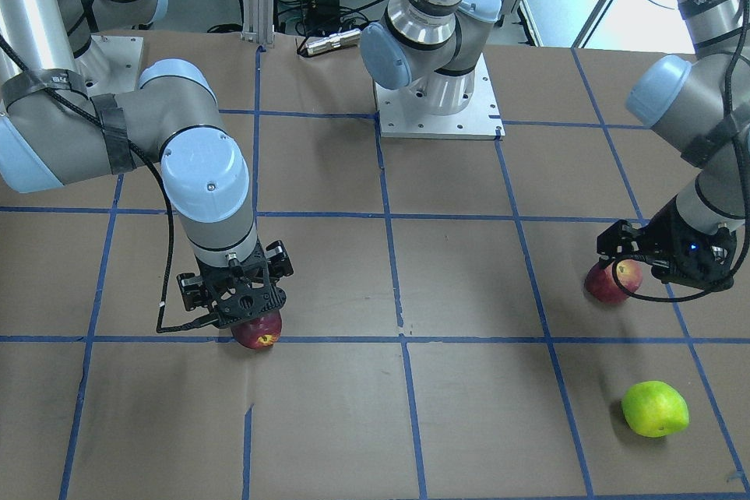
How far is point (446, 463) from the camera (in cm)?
77.2
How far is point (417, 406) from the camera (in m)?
0.811
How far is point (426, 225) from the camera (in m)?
0.977
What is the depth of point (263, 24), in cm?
115.5
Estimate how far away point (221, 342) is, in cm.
84.2
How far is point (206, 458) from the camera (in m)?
0.763
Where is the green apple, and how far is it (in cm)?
(653, 410), 75.8 cm
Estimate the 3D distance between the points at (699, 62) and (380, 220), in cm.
49.6
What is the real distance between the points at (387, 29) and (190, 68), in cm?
43.9
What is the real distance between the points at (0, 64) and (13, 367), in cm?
47.6
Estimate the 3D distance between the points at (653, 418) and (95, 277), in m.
0.863
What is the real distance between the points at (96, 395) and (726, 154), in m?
0.847
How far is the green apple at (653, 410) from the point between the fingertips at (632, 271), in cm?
20.4
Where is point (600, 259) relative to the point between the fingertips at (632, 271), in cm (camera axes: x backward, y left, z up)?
1.2, 5.5, 1.8
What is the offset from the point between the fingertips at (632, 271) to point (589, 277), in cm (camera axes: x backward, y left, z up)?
-9.5, 1.4, -1.3
